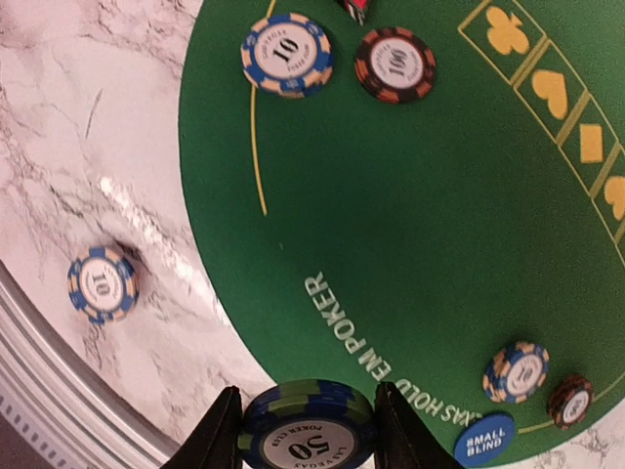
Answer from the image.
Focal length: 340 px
Report the depth value at the point at (x=137, y=84). [mm] No need to be exact. Say it as you would aloud. Answer: One hundred fifty-one millimetres
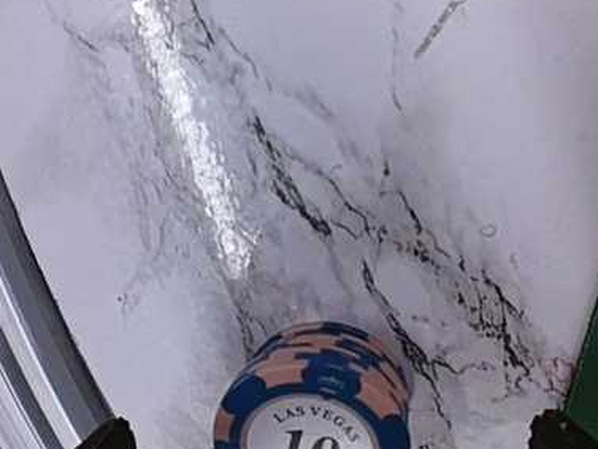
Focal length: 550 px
Report the depth value at the point at (x=570, y=240). [mm] No need to be exact. Say it as you would aloud. Answer: One hundred twelve millimetres
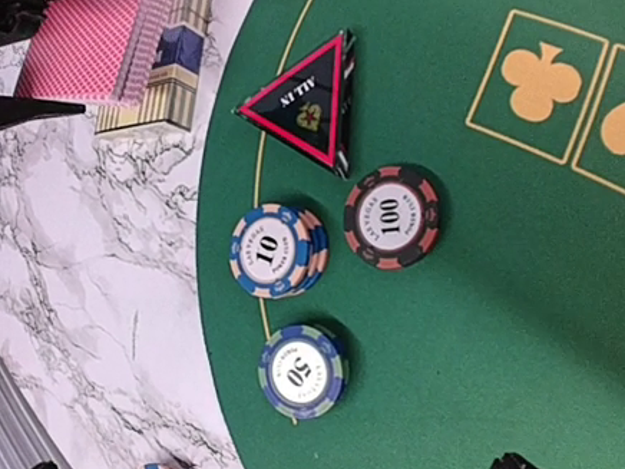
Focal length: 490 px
Report the depth value at the point at (x=414, y=300). [mm] No need to be exact. Say it as you would aloud. Answer: One hundred eighty-nine millimetres
